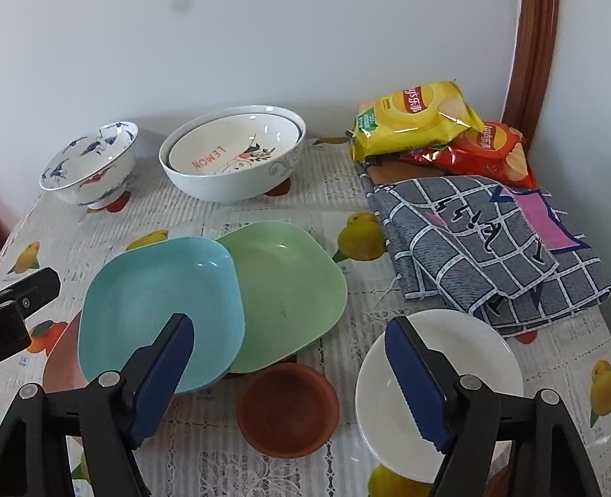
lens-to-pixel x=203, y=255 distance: 10.0 inches
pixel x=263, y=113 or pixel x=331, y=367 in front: pixel x=331, y=367
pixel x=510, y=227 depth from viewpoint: 11.2 inches
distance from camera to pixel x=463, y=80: 17.2 inches
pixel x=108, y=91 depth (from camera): 15.2 inches
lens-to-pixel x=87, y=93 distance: 14.9 inches
